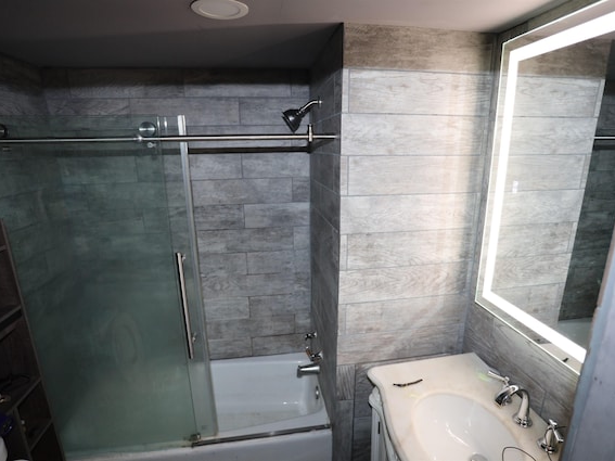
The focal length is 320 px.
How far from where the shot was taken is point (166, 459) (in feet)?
5.42

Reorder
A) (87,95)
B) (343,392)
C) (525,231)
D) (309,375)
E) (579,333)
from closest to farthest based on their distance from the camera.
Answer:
(579,333) < (525,231) < (343,392) < (87,95) < (309,375)

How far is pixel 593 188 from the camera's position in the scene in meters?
0.99

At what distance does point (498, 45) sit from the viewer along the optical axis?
130cm

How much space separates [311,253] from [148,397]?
128cm

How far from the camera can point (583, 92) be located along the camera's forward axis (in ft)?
3.39

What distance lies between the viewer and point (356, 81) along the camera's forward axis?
1.24 meters

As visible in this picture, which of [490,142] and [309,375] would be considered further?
[309,375]

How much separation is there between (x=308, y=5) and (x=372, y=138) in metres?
0.51

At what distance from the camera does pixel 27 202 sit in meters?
1.56

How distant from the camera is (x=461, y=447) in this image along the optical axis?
46.0 inches

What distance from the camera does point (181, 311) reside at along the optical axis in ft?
5.31

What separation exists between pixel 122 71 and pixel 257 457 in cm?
233

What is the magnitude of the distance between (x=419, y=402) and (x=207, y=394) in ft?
3.84

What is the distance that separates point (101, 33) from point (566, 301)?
2.06 metres

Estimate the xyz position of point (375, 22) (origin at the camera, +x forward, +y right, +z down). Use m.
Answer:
(1.19, 0.26, -0.78)

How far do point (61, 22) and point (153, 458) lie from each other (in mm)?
2015

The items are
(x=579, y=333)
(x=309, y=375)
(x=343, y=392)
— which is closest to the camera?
(x=579, y=333)

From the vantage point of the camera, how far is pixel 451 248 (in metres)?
1.48

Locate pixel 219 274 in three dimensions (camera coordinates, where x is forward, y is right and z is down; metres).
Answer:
(2.23, -0.62, 0.31)

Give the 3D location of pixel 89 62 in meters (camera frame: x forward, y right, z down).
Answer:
(1.76, -1.21, -0.93)

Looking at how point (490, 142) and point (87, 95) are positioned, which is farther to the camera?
point (87, 95)

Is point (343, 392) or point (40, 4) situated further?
point (343, 392)
